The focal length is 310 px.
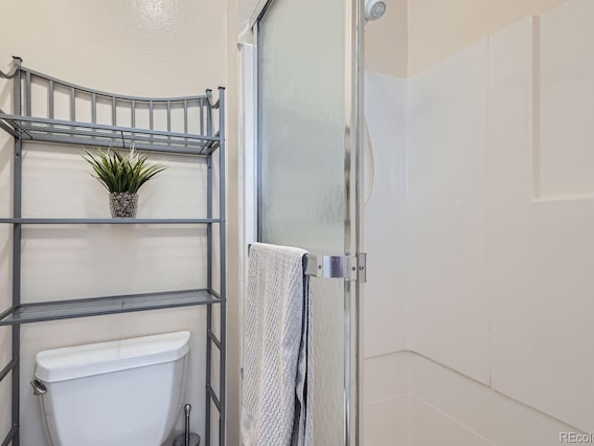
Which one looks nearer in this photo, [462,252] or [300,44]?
[300,44]

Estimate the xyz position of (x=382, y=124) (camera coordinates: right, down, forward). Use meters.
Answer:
(0.34, -0.39, 1.25)

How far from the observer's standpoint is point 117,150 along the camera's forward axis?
112cm

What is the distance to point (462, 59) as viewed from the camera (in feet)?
3.49

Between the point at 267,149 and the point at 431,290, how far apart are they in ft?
2.61

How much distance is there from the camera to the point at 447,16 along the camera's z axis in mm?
1150

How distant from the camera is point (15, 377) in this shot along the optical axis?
0.97 meters

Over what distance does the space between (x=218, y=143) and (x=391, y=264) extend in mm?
813

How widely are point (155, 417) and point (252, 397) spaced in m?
0.41

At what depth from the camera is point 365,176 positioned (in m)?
1.20

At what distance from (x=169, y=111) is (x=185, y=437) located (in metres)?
1.20

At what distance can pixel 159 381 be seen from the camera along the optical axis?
1.02m

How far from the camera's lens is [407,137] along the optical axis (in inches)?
50.8

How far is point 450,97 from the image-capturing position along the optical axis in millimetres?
1113

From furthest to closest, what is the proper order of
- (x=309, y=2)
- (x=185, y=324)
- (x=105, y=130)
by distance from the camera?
(x=185, y=324) → (x=105, y=130) → (x=309, y=2)

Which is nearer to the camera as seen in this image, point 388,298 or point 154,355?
point 154,355

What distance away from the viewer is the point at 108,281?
1.10 m

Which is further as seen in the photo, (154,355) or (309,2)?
(154,355)

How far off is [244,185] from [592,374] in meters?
1.07

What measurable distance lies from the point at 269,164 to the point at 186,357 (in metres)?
0.77

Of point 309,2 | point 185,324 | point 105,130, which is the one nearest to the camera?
point 309,2

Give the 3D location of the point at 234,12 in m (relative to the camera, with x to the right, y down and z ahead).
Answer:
(-0.24, -0.81, 1.19)

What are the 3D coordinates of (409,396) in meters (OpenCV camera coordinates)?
(0.45, 0.69, 1.25)
